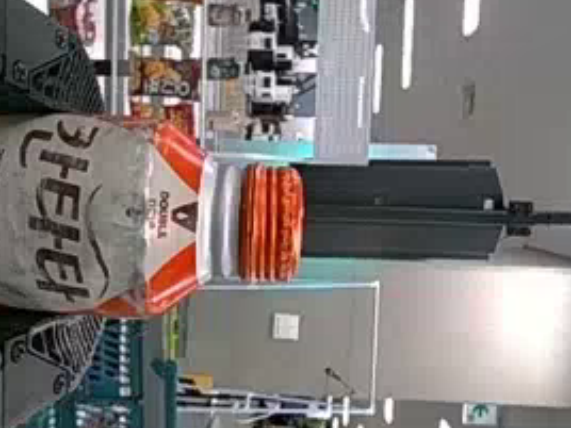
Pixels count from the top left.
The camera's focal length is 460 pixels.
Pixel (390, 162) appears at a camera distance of 5.3 ft.
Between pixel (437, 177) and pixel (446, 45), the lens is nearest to pixel (437, 177).
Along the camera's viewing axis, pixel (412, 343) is 7.5 ft out.
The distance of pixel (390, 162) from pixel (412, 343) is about 3.5 ft.
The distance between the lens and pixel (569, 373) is 7.5 ft.
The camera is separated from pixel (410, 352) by 7.5 ft.
